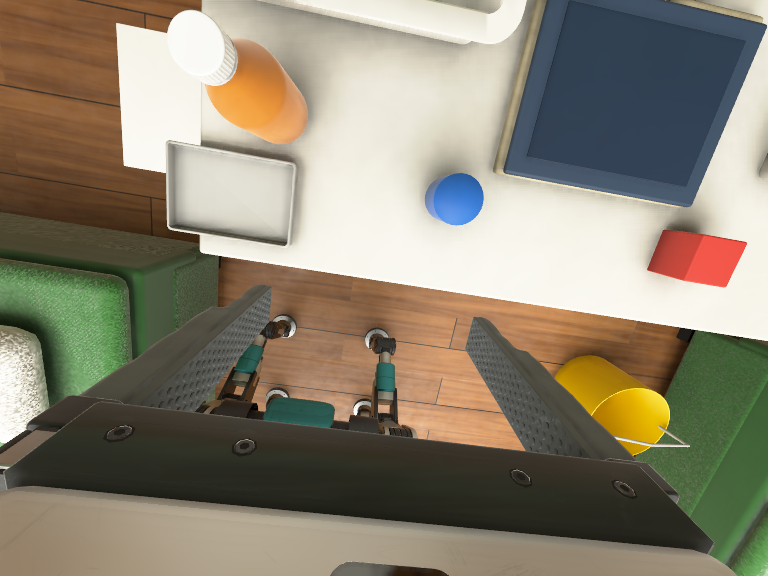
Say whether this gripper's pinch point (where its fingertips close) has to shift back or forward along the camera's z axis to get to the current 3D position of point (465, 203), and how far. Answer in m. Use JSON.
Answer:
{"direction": "forward", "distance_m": 0.091}

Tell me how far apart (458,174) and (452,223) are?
45mm

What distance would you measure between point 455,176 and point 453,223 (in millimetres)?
43

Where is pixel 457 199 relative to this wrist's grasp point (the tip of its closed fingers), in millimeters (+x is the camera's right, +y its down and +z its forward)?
(76, -102, 90)

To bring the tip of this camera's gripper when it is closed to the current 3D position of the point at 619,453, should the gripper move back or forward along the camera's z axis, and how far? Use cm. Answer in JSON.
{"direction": "back", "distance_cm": 10.8}

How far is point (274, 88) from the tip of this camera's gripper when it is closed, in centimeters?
18.2

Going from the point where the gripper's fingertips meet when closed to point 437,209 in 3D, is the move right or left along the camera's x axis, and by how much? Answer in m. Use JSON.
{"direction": "right", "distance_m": 0.058}

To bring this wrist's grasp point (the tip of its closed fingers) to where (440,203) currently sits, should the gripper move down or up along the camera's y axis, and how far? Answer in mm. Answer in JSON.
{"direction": "up", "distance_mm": 99}

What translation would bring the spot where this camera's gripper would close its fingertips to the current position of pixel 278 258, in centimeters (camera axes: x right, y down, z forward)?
(-11.4, -5.4, 16.3)

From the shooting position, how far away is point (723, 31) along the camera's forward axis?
11.66 inches

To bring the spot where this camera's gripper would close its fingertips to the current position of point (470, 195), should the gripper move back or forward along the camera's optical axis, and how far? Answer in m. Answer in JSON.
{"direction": "forward", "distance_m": 0.089}

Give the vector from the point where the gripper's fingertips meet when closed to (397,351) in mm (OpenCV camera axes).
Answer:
(64, 248, 1144)

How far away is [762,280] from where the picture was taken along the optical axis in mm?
395

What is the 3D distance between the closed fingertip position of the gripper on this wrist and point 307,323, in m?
1.145

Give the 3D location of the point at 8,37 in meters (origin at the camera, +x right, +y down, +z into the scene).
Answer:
(-1.176, -0.785, 1.004)

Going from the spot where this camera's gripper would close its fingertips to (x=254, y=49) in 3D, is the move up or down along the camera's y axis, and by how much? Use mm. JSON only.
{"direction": "up", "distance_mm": 184}

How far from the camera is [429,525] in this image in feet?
0.184

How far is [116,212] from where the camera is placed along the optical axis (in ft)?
3.811

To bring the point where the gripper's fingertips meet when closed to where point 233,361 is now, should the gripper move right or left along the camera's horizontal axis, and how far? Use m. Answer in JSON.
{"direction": "left", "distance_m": 0.064}

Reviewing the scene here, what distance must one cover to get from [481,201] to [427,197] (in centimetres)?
6.0
